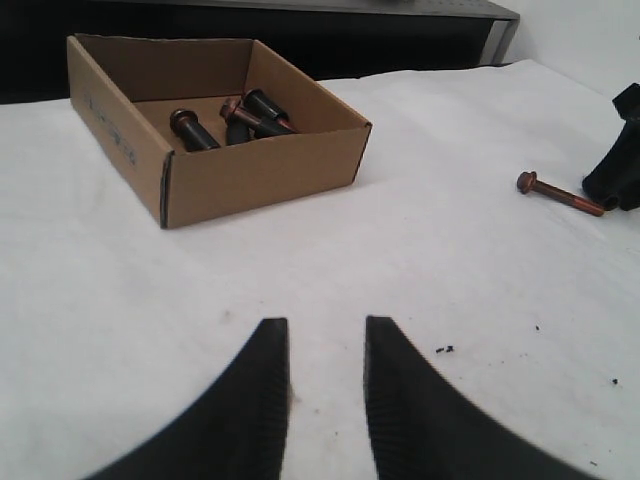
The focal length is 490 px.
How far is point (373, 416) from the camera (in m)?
0.10
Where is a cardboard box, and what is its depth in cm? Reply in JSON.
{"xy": [130, 82], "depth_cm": 37.3}
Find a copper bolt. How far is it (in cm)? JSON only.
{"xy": [527, 180], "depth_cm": 41.0}
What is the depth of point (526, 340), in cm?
27.7
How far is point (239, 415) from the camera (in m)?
0.08
